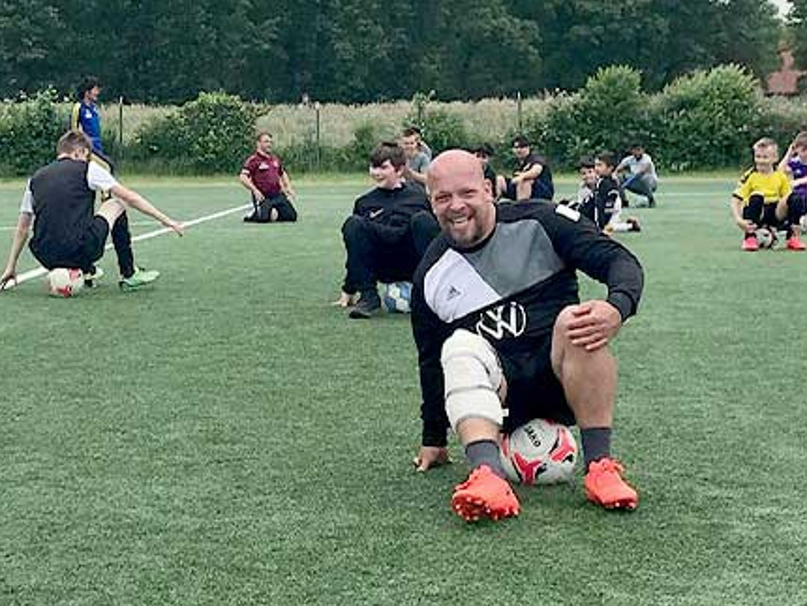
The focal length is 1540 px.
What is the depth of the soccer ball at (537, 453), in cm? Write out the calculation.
Endpoints: (503, 453), (580, 454)
Actual span ≈ 30.1 cm
Span in the image = √((580 − 503)² + (454 − 453)²) = 77 px
Depth = focal length × actual span / span in the image = 1540 × 30.1 / 77 = 602.0 cm
